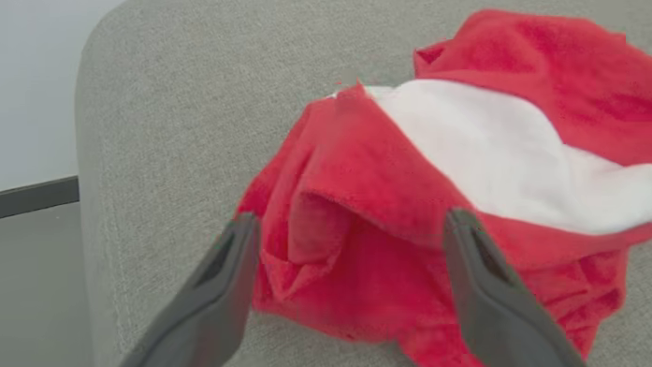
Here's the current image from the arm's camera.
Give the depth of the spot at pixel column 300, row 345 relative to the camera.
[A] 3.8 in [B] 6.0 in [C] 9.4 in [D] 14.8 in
[B]
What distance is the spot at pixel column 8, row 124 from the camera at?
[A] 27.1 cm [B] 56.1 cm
[B]
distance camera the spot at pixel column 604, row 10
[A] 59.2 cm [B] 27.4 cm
[B]
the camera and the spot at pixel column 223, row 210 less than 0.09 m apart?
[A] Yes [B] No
[B]
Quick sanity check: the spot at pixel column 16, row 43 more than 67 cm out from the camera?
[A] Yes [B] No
[B]
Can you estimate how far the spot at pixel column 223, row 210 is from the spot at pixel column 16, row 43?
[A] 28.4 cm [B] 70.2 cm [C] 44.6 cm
[C]
